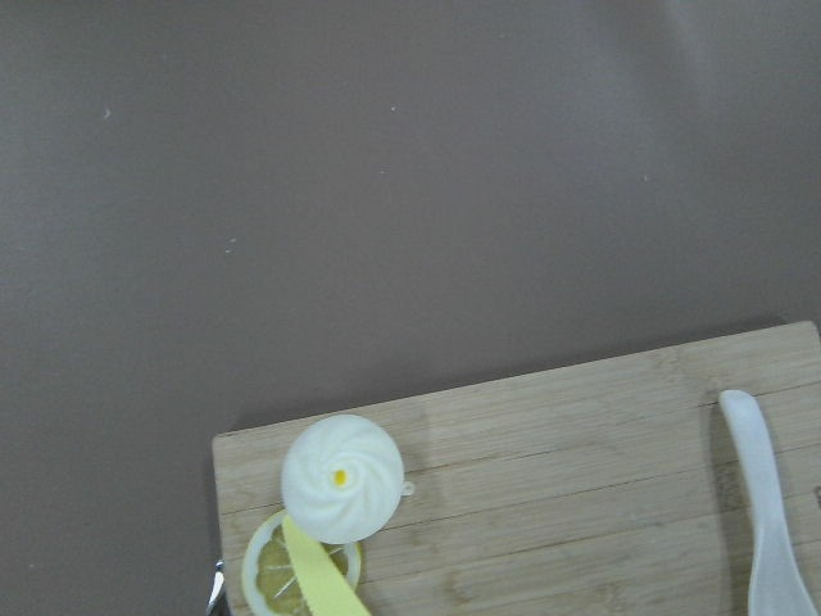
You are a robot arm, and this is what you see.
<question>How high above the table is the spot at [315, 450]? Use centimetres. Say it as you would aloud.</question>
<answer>Five centimetres</answer>
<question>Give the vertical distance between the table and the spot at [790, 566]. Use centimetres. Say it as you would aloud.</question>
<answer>Three centimetres</answer>
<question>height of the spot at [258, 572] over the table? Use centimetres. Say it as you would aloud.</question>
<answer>Two centimetres</answer>
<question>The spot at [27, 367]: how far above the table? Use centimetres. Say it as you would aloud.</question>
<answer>Zero centimetres</answer>
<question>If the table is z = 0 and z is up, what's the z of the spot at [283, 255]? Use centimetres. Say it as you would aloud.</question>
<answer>Zero centimetres</answer>
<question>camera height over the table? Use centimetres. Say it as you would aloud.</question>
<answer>Thirty-three centimetres</answer>
